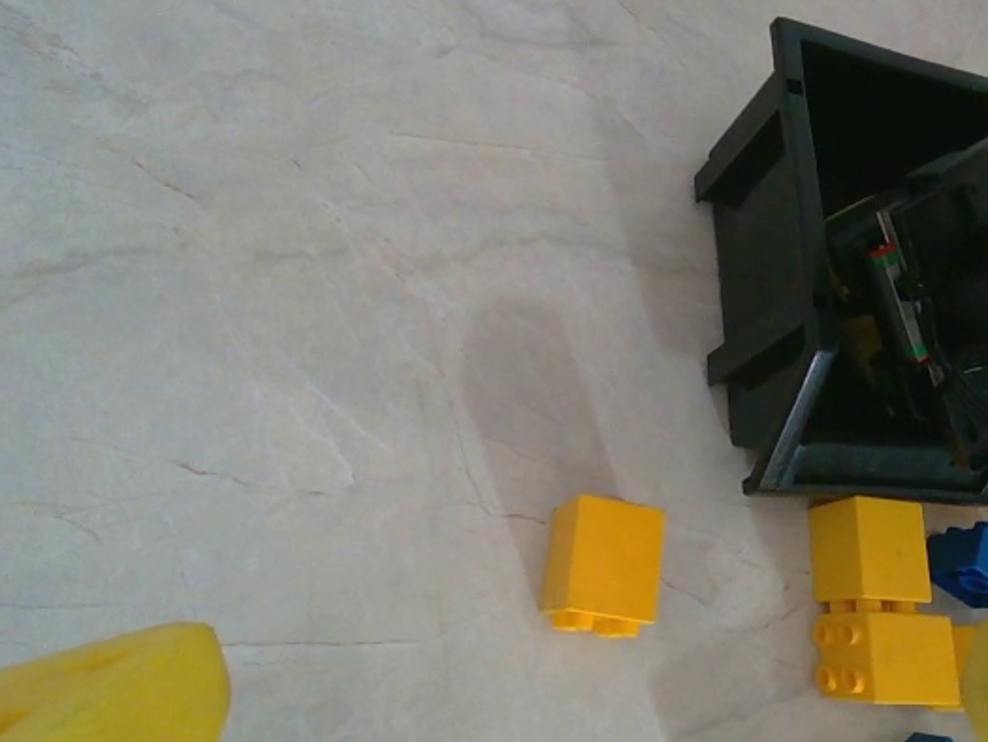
Where the black bin seen at (761, 285) is the reference, is the lone yellow brick seen at (605, 564) right or left of it in the photo?
Left.
Starting at the black bin seen at (761, 285) in the picture, would you move down or up to reach the lone yellow brick seen at (605, 564)?
Down.
Is the lone yellow brick seen at (605, 564) too wide to grasp if the fingers open to 0.017 metres?
Yep.
